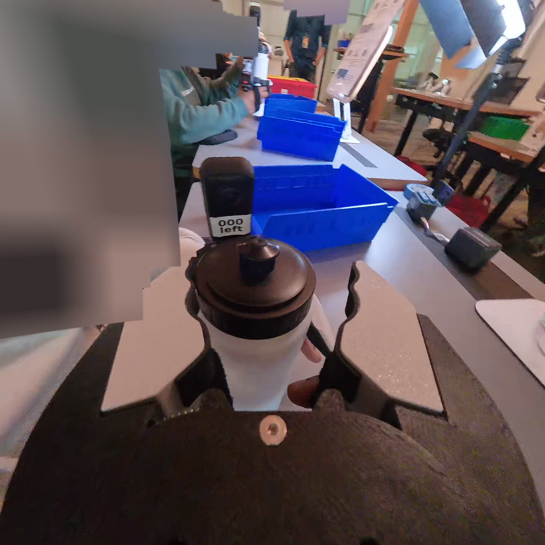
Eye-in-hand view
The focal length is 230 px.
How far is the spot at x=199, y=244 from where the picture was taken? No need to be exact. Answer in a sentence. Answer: The depth is 14 inches.
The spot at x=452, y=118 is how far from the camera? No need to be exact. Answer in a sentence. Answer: I'd estimate 75 inches.
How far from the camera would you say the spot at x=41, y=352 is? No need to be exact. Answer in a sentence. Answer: It's roughly 7 inches from the lens.
